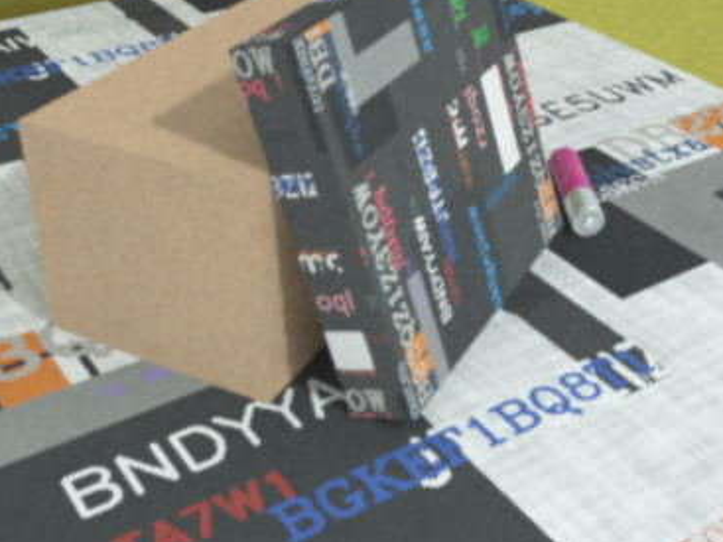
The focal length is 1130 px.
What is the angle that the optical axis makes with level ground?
33 deg
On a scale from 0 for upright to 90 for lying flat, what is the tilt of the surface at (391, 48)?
18 deg
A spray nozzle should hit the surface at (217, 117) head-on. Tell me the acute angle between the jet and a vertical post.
0 deg
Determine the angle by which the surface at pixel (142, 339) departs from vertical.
0 deg
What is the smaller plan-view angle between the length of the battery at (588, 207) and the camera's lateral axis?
88 deg
